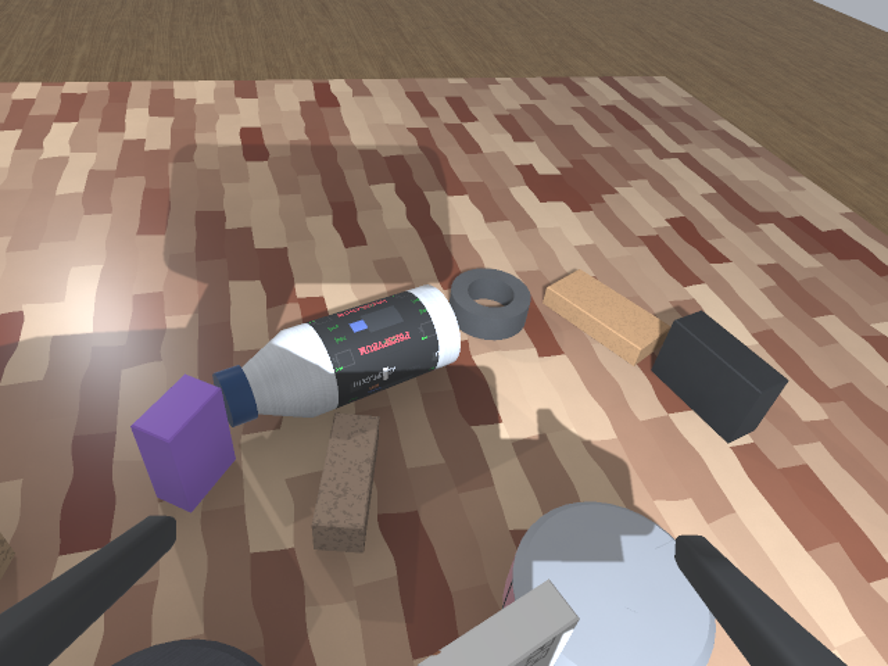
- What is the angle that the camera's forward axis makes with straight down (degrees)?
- 48 deg.
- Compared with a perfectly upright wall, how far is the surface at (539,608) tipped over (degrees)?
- 90 deg.
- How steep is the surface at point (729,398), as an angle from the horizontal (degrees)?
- 90 deg.
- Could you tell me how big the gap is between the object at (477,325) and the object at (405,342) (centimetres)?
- 2.8 cm.
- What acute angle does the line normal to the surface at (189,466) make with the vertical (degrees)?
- 90 deg.
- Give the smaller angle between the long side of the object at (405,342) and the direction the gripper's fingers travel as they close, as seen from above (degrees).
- 35 deg.
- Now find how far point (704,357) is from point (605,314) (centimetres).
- 7.6 cm.
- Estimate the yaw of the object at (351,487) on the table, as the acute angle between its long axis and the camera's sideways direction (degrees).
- 88 deg.
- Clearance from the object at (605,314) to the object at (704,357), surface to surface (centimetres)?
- 0.9 cm.
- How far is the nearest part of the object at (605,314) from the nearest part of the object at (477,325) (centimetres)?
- 1.7 cm.
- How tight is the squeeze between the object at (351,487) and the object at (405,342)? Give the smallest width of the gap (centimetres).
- 0.7 cm.
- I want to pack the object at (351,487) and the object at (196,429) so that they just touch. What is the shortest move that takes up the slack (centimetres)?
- 4.9 cm.
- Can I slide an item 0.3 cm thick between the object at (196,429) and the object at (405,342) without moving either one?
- Yes.
